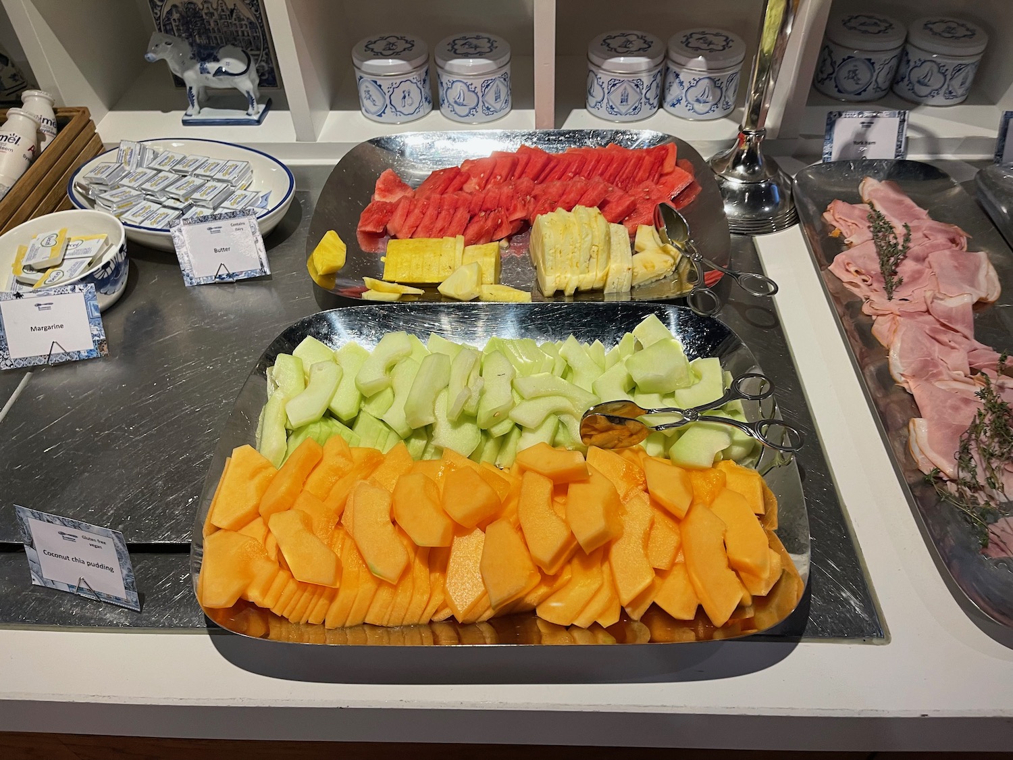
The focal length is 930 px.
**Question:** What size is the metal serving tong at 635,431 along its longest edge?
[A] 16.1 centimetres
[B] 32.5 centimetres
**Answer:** [A]

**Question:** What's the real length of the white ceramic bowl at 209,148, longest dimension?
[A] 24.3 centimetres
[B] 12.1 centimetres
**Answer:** [A]

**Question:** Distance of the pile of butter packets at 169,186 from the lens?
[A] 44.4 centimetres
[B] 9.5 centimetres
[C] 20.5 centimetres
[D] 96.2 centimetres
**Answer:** [D]

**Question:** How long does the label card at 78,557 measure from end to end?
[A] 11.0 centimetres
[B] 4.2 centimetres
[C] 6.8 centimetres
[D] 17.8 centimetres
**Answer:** [A]

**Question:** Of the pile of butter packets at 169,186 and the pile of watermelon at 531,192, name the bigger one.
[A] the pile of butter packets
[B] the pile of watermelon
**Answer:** [B]

